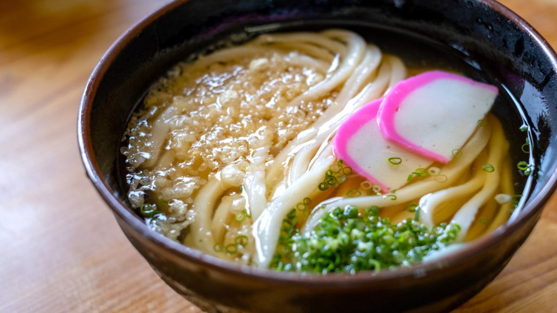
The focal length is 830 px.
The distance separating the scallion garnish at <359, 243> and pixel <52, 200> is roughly 6.0 inches.
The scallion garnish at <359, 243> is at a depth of 10.4 inches.
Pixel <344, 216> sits 11.1 inches from the camera.
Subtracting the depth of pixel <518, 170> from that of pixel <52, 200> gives 1.9 inches.
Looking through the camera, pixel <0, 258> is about 13.0 inches away.
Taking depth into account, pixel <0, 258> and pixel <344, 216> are 5.7 inches apart.
